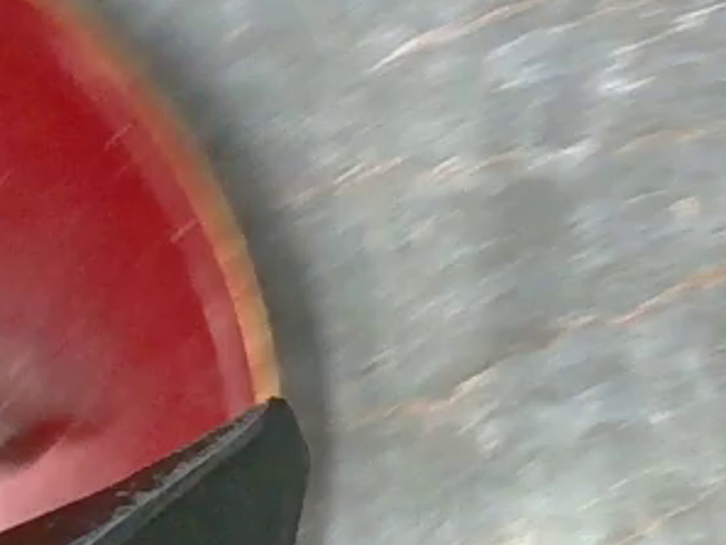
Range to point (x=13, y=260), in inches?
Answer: approx. 11 inches
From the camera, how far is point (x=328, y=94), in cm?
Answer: approx. 28 centimetres
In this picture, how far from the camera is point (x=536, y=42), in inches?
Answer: approx. 11 inches
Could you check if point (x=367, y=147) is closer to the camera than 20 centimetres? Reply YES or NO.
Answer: NO
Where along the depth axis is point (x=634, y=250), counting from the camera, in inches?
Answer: approx. 11 inches
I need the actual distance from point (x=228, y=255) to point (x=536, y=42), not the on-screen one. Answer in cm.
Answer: approx. 10 centimetres
